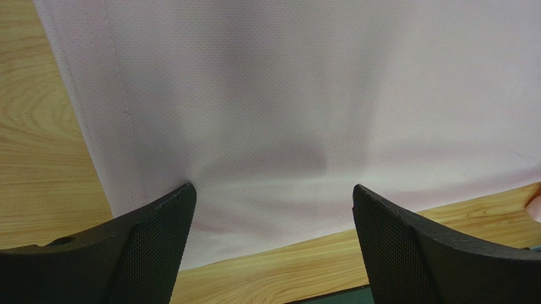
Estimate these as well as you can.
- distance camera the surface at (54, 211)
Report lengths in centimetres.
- The camera is 13.4 cm from the surface at (54, 211).
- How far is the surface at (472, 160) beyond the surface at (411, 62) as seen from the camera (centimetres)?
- It's 6.5 cm deeper.
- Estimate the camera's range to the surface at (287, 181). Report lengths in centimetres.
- Close to 17.2 cm.
